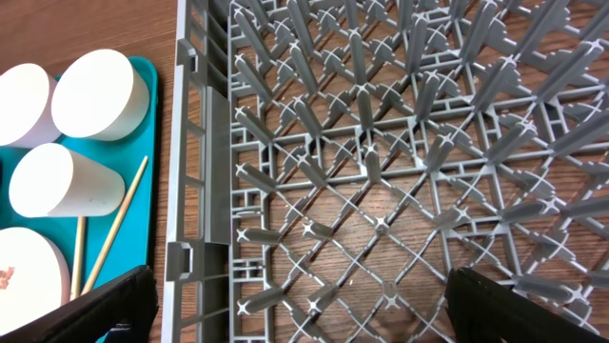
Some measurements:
(1) Find which of the teal tray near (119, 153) and the grey dish rack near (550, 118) is closer to the robot's fingertips.
a: the grey dish rack
b: the teal tray
Solution: a
